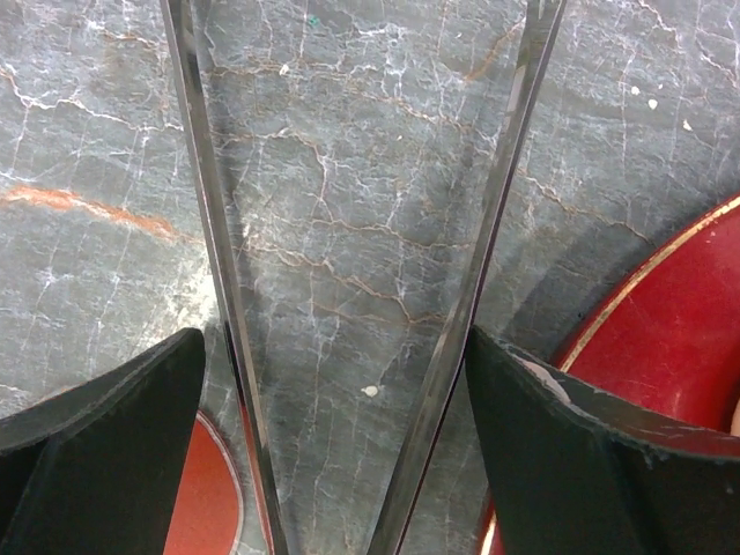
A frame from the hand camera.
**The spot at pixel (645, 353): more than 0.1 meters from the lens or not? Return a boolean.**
True

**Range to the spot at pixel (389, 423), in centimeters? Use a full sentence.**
Seen from the camera, the spot at pixel (389, 423) lies at a depth of 16.1 centimeters.

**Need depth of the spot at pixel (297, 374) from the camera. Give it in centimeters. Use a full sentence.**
In this image, the depth of the spot at pixel (297, 374) is roughly 15.8 centimeters.

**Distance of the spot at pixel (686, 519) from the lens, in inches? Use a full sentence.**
The camera is separated from the spot at pixel (686, 519) by 2.3 inches.

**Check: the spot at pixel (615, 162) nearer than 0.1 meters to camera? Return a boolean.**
False

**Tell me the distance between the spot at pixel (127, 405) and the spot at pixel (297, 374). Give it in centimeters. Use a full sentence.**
A straight line from the spot at pixel (127, 405) to the spot at pixel (297, 374) would be 6.9 centimeters long.

